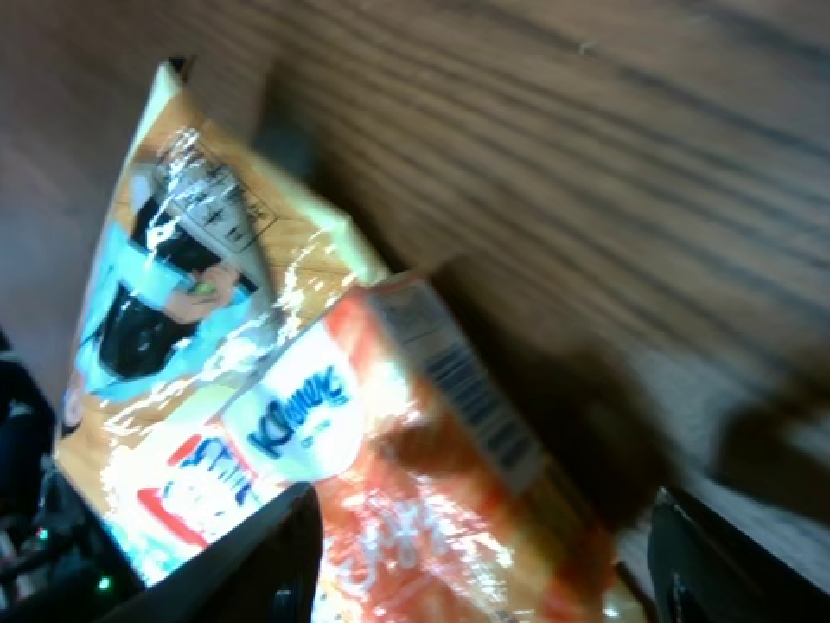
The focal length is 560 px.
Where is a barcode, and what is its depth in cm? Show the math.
Position in the image: (500, 433)
Opposite edges: (440, 353), (528, 471)
Apparent span = √((528 − 440)² + (471 − 353)²) = 147 px
Real span ≈ 2.8 cm
Depth = focal length × real span / apparent span = 560 × 2.8 / 147 = 10.7 cm
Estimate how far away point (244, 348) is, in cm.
14.0
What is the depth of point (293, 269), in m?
0.137
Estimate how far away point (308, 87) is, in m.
0.147
